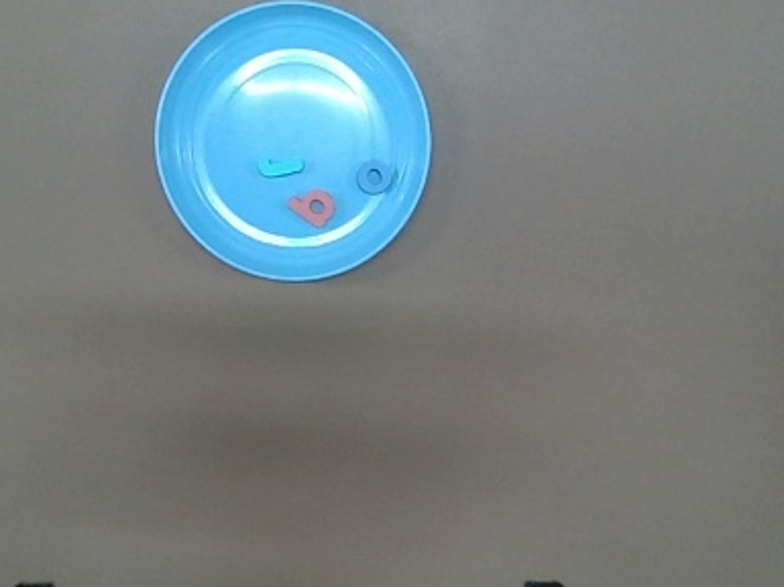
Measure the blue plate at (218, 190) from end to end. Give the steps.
True size: about 19.9 cm
Edge pixels: (293, 1), (293, 282)
Apparent size = 282 - 1 = 281 px
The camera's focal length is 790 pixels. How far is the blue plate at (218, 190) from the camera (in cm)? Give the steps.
Depth = focal length * true size / apparent size = 790 * 19.9 / 281 = 55.9 cm
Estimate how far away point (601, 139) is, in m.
0.589
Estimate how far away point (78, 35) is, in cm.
57.2
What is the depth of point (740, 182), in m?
0.596
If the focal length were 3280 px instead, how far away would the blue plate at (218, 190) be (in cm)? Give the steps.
Depth = focal length * true size / apparent size = 3280 * 19.9 / 281 = 232.3 cm
